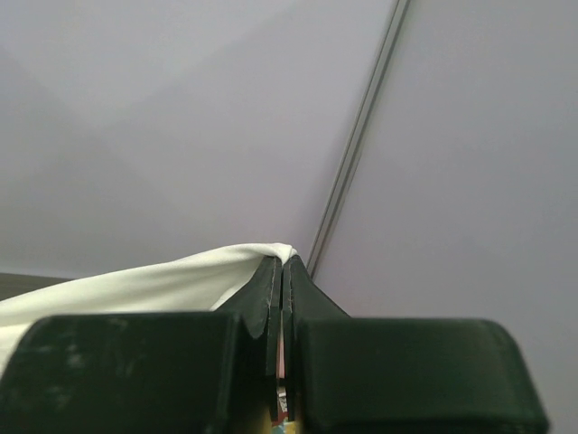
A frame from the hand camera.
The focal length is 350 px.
Measured from the camera, is the surface at [85, 240] farther than the surface at [563, 89]? (Y/N)
=> Y
Looking at this photo, what's the depth of the surface at [520, 231] in mm? A rough figure will do. Digits only.
=> 426
Need the closer of the surface at [297, 268] and the surface at [557, 371] to the camera.
=> surface at [297, 268]
